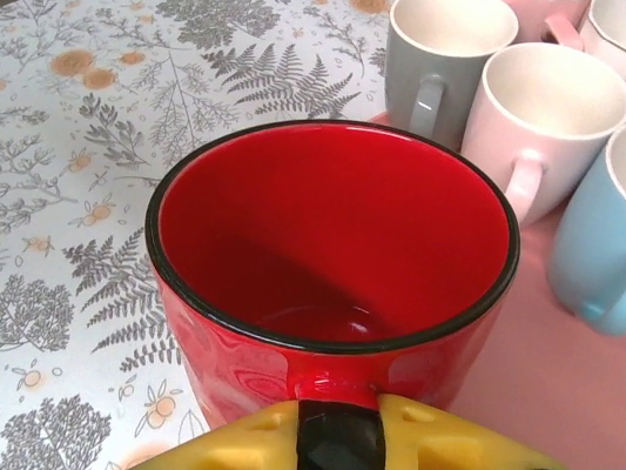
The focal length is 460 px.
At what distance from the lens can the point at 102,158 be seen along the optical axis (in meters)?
0.368

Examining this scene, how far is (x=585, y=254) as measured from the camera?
236 mm

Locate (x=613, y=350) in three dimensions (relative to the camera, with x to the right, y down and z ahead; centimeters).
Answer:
(18.0, 6.9, 26.3)

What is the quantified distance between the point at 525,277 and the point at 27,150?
0.388 metres

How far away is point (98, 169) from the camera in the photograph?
1.186 ft

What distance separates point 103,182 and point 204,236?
0.836ft

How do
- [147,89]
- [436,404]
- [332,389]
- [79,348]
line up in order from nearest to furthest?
[332,389], [436,404], [79,348], [147,89]

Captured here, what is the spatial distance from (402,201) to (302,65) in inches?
12.70

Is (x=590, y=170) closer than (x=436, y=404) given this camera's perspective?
No

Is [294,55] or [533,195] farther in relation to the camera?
[294,55]

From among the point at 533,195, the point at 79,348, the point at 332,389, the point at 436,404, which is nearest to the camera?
the point at 332,389

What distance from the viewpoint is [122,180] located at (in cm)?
35.4

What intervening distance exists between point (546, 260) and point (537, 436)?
0.380 ft

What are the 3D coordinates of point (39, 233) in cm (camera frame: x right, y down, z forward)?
(-19.2, -0.1, 32.7)

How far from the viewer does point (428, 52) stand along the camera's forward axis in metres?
0.267

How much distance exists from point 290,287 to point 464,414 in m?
0.140

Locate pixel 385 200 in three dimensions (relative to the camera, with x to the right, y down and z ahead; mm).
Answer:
(24, -11, 152)

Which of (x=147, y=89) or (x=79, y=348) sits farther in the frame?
(x=147, y=89)

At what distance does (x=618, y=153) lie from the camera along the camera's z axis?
231mm

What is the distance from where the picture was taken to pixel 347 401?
0.275 ft

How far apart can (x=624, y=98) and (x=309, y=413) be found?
25.5cm

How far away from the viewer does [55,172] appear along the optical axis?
1.183 ft

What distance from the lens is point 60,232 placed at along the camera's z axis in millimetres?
327
